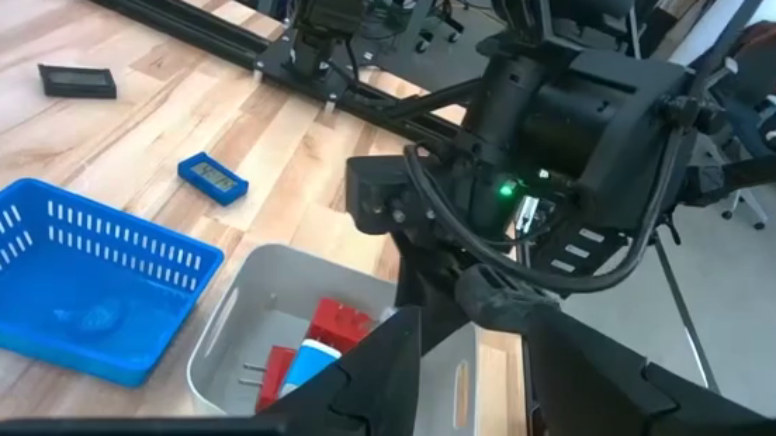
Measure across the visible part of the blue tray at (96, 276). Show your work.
Actual span ≈ 11.7 cm
Edge pixels: (55, 363), (112, 210)
Span in the image = √((112 - 55)² + (363 - 210)²) = 163 px
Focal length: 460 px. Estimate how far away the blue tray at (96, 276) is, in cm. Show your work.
Distance = focal length · actual span / span in the image = 460 · 11.7 / 163 = 33.0 cm
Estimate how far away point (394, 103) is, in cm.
71.8
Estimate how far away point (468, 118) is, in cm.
27.1
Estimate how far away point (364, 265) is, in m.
0.498
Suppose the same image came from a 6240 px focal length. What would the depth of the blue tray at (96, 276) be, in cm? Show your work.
Distance = focal length · actual span / span in the image = 6240 · 11.7 / 163 = 447.9 cm
